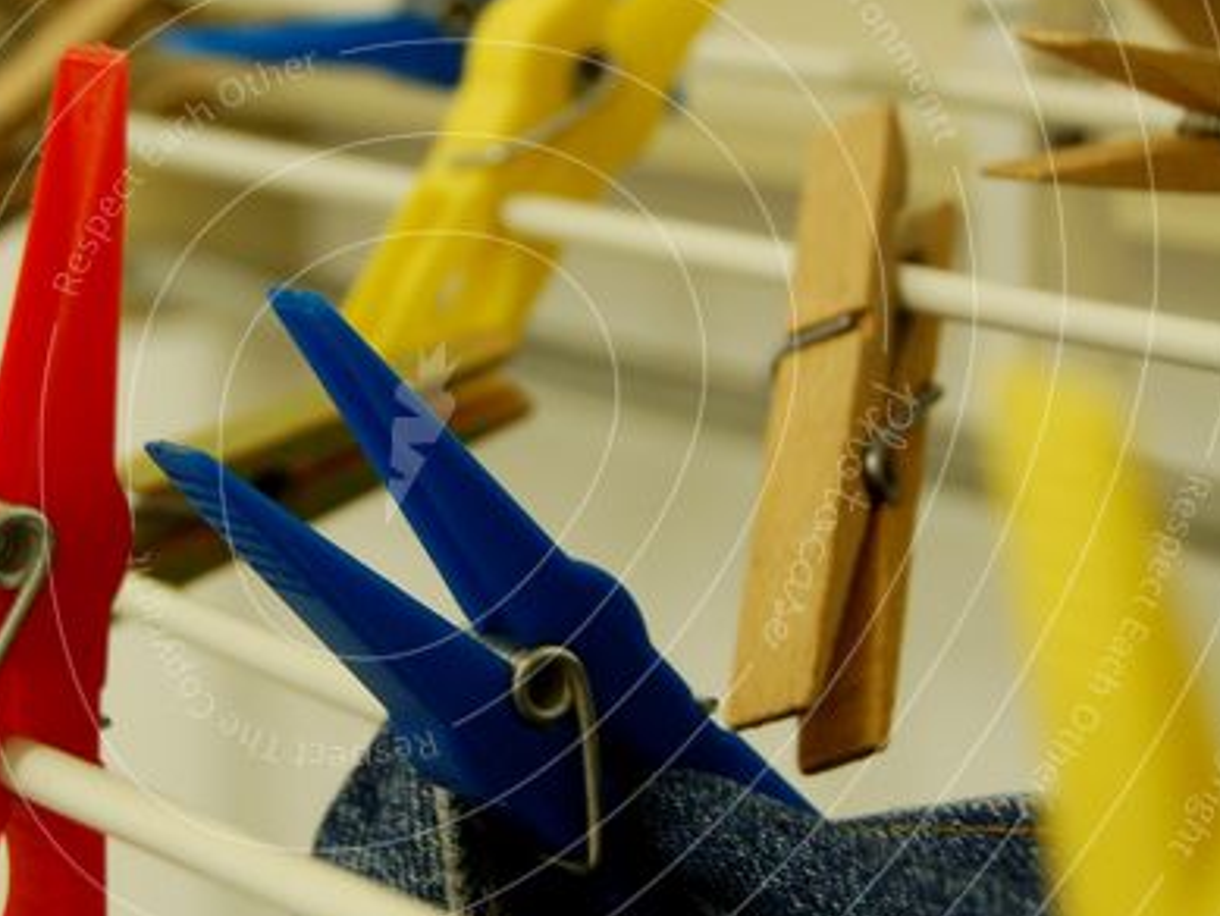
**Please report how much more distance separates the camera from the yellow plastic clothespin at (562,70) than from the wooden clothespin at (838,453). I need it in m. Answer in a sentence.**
I'd say 0.074 metres.

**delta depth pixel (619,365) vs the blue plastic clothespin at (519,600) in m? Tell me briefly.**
0.280 metres behind.

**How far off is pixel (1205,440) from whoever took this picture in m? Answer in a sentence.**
The camera is 0.543 metres from pixel (1205,440).

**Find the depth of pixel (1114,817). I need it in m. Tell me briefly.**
About 0.313 metres.

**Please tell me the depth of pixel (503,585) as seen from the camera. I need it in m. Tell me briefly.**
About 0.334 metres.

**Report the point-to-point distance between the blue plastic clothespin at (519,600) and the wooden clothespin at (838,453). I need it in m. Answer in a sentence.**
I'd say 0.063 metres.

